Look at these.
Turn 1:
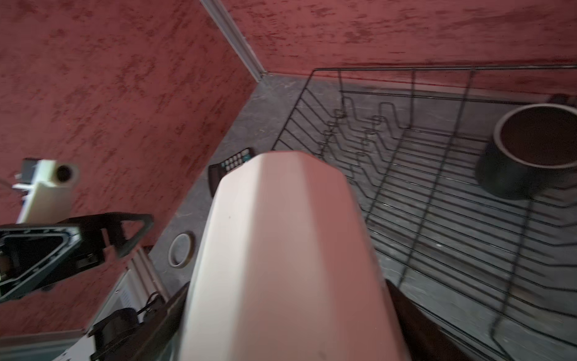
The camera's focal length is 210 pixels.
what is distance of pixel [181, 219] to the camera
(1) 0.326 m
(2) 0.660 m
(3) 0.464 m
(2)
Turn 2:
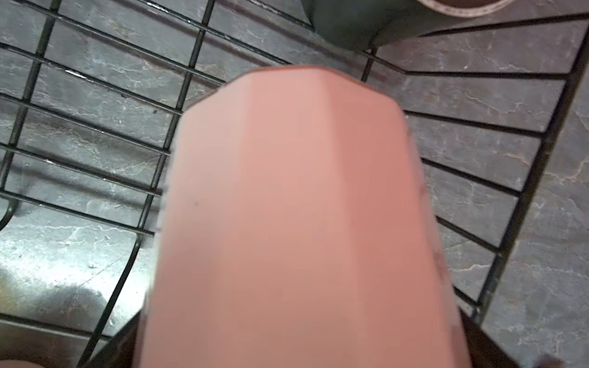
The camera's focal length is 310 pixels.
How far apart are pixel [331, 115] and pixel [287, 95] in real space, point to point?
0.012 m
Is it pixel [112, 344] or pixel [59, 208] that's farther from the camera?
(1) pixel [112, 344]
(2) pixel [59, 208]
(2)
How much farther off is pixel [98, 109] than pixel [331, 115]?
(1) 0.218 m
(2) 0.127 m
(2)
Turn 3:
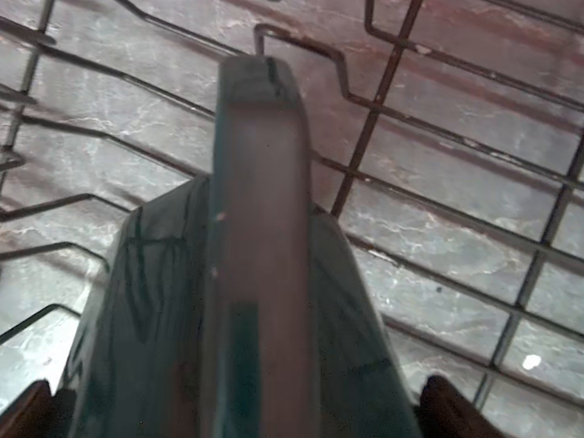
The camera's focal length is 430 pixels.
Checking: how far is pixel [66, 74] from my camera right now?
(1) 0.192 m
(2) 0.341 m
(1)
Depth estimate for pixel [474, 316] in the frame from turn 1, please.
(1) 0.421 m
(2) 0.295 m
(2)
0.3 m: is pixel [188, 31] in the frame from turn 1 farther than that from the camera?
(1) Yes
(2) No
(1)
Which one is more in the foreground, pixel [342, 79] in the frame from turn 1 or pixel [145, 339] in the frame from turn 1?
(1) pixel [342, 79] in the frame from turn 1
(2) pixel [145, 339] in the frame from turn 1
(2)
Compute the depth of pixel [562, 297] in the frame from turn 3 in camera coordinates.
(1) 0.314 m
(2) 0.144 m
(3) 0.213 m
(3)
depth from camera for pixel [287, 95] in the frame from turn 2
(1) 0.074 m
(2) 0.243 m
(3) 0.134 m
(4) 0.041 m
(1)
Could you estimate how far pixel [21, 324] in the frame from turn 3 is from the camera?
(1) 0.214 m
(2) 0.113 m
(1)
